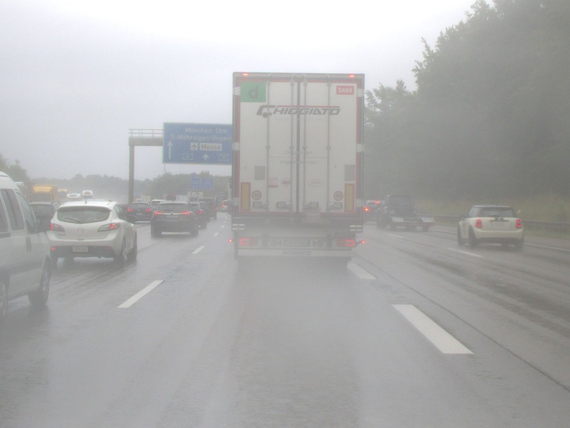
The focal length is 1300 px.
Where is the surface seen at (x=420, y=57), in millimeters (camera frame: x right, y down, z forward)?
(2611, -3000, 25077)

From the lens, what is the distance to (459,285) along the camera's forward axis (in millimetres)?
25003

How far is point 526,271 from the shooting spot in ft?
132

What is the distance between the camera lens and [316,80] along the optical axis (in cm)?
2517

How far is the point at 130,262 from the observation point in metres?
28.8

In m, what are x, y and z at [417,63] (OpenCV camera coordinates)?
(2.56, -2.90, 25.19)

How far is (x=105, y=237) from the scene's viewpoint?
93.6 feet

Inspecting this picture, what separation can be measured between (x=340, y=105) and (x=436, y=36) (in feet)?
7.42

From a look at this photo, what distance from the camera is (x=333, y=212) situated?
25.5 metres

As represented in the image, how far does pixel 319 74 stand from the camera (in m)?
25.3

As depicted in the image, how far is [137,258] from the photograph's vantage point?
28.5 meters

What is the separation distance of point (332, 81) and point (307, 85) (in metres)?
0.49

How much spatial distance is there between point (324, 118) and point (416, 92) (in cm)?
186

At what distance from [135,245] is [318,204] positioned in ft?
16.7

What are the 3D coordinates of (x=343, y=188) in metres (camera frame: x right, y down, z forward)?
(1.14, -0.50, 25.44)

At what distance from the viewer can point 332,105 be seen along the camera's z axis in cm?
2540
